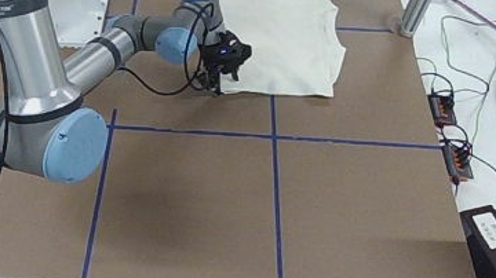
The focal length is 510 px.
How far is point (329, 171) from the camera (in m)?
1.19
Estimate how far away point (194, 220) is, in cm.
111.3
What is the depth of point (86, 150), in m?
0.77
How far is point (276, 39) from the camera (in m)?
1.43
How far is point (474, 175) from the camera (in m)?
1.30
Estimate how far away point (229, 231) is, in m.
1.10
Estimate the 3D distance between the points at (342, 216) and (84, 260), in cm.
56.5
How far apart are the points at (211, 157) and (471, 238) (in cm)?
59.9
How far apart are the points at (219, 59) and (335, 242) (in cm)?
47.0
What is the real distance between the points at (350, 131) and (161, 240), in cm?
54.4
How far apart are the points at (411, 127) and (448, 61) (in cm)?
42.4
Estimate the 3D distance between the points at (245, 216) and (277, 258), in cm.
11.3
